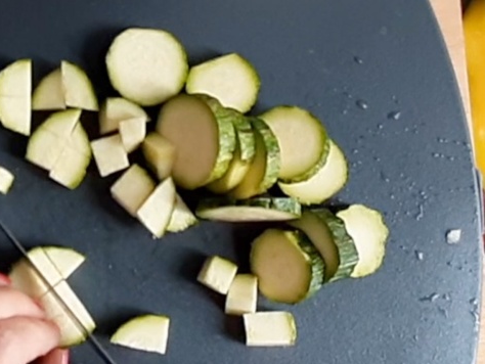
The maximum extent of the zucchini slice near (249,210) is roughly 5.5 cm.
